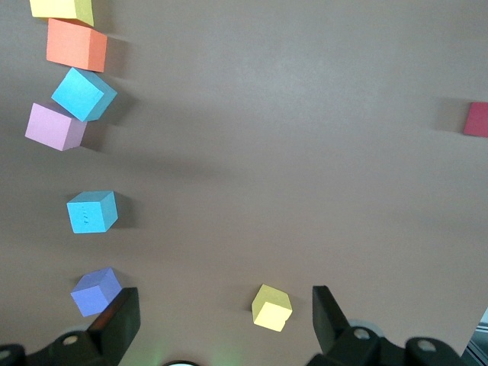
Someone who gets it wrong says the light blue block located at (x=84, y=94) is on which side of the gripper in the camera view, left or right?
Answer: right
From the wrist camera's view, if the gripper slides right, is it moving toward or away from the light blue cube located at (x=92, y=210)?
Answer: away from
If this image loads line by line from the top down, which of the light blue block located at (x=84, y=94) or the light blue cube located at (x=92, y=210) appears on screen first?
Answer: the light blue block
